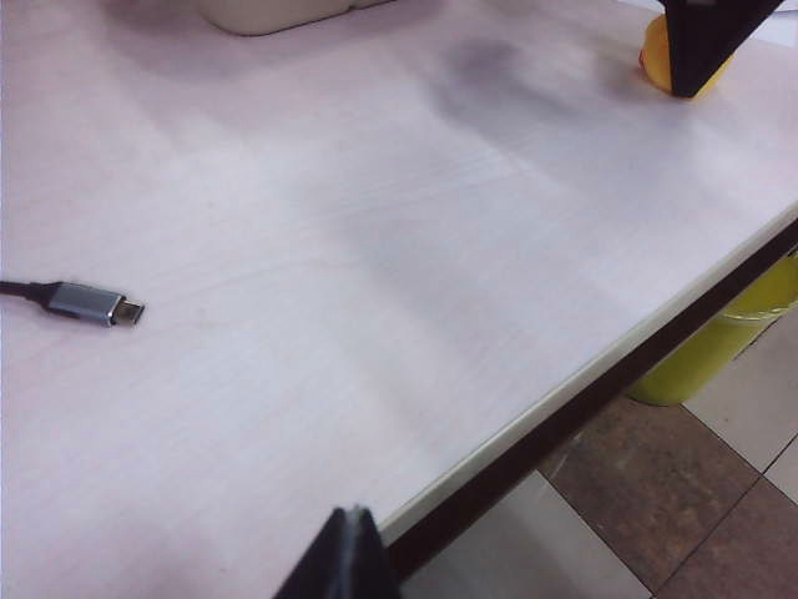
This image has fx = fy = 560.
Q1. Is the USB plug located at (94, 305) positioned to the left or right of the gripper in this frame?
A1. Left.

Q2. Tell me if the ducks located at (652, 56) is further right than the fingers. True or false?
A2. True.

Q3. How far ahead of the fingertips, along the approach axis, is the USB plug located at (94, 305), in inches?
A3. Approximately 3.7 inches.

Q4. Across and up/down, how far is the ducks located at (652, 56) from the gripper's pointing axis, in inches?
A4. 5.1 inches to the right; 1.9 inches up.

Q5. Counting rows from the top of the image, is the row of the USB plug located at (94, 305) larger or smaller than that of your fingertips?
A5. Smaller.

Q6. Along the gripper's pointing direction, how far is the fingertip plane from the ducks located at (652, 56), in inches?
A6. Approximately 9.7 inches.

